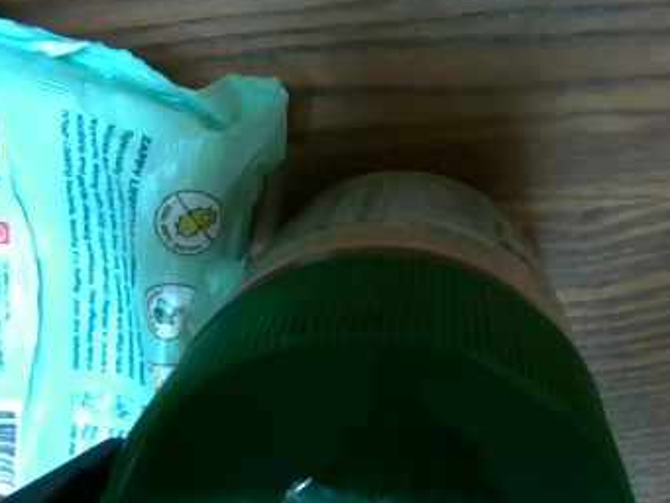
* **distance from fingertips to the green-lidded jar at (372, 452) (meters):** 0.029
